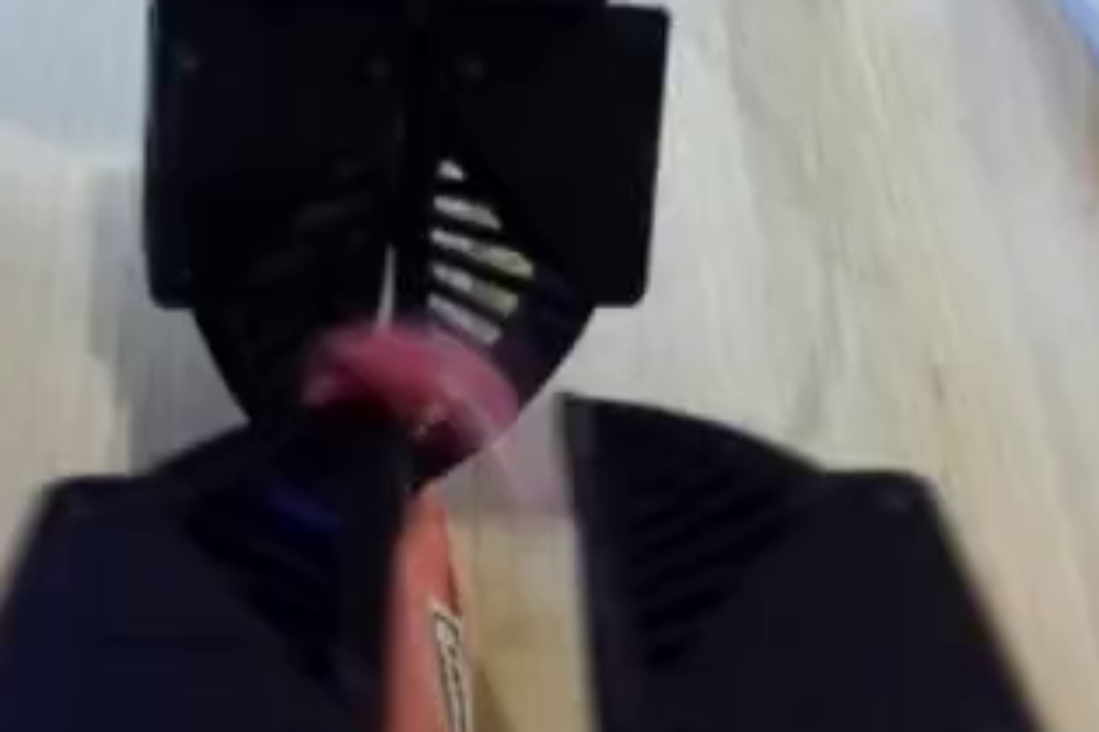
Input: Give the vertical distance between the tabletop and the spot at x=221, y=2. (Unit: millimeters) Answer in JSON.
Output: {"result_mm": 142}
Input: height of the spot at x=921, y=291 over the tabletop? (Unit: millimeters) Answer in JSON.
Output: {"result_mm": 0}
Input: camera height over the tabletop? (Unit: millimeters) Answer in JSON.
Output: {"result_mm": 304}
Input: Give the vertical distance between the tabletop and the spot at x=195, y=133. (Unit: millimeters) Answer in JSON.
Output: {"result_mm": 129}
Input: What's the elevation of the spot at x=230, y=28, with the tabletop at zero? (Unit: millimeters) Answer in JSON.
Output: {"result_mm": 140}
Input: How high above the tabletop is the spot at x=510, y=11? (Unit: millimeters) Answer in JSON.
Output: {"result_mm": 146}
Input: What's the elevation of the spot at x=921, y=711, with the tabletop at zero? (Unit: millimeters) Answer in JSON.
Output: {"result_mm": 218}
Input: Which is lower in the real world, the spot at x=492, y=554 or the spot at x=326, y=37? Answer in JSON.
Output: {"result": "spot at x=492, y=554"}
